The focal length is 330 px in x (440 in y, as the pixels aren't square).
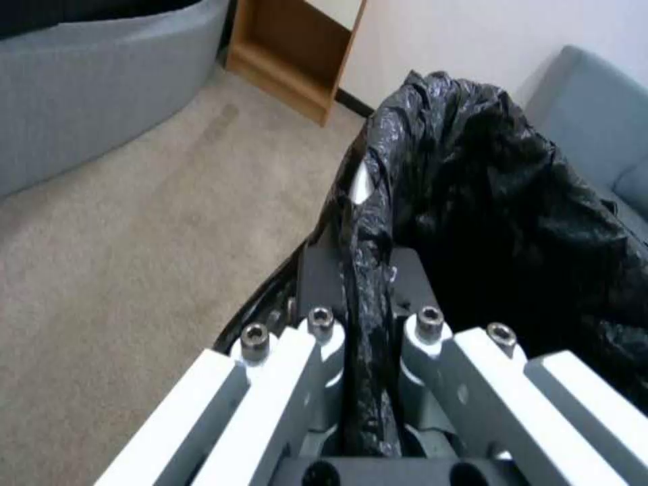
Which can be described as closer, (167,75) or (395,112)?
(395,112)

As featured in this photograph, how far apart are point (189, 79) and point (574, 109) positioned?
1436 millimetres

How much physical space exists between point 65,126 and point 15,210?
12.4 centimetres

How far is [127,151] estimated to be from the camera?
2.253 ft

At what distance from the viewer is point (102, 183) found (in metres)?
0.603

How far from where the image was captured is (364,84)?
1.479 m

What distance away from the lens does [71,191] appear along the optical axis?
1.836 ft

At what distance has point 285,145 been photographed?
102.3 cm

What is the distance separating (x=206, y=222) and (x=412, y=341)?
2.120 ft

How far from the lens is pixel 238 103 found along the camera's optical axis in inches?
41.52

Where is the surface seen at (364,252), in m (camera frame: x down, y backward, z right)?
(0.002, -0.095, 0.011)

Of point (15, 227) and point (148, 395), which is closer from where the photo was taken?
point (148, 395)

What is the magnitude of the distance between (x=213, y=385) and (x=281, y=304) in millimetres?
52

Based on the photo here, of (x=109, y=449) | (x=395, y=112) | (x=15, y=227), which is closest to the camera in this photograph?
(x=395, y=112)

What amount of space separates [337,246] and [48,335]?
1.563 feet

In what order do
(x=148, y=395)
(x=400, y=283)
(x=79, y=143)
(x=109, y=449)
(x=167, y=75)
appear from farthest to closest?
1. (x=167, y=75)
2. (x=79, y=143)
3. (x=148, y=395)
4. (x=109, y=449)
5. (x=400, y=283)

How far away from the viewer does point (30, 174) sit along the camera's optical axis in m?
0.514

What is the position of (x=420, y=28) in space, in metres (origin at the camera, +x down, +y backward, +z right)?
(-0.671, -1.377, 0.405)

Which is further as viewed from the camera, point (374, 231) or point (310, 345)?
point (374, 231)

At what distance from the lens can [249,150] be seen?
911 mm

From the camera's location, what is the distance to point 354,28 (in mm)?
1100

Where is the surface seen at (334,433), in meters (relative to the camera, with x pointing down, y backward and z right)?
(0.037, -0.085, 0.003)

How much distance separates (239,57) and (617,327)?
1.206m
